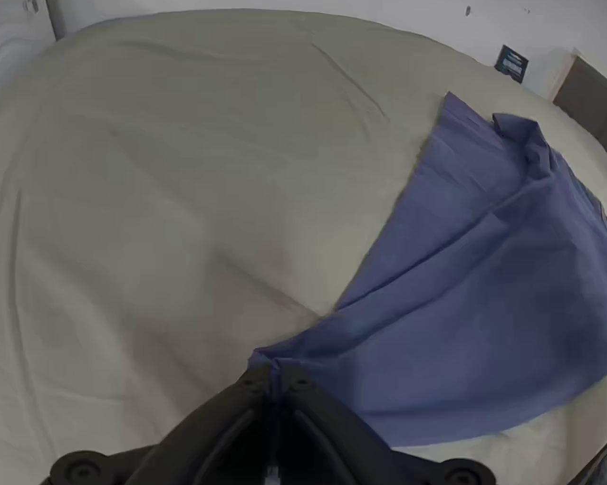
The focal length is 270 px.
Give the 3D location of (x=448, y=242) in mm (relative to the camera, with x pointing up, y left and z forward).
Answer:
(1, -104, 177)

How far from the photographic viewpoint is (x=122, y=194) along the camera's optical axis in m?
0.197

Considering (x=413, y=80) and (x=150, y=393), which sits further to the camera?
(x=413, y=80)

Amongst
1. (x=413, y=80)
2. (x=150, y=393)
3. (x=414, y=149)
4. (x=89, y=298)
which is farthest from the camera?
(x=413, y=80)

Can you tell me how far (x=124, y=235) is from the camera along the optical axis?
173 mm

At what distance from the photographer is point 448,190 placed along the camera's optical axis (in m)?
0.211

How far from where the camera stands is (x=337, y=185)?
21.2 centimetres

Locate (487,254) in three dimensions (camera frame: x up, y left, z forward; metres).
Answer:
(-0.007, -0.141, 0.176)

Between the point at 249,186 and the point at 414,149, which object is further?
the point at 414,149

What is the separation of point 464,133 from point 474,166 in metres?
0.069

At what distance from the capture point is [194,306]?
14.8 centimetres

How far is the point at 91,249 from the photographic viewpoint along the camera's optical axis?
0.164 m

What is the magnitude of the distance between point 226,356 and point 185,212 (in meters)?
0.113

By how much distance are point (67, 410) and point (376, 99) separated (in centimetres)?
43.2

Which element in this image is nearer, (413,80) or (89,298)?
(89,298)

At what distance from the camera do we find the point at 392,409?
129 mm

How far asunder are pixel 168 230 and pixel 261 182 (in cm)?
8.0

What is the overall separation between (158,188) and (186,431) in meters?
0.196

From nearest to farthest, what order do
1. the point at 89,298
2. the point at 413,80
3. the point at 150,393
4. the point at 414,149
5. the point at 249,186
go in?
the point at 150,393 → the point at 89,298 → the point at 249,186 → the point at 414,149 → the point at 413,80

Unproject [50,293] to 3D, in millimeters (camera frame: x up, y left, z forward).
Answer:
(-37, 190, 140)

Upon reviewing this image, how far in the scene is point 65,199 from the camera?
0.194 metres

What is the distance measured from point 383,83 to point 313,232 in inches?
12.35

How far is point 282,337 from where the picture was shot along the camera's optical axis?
0.465 feet
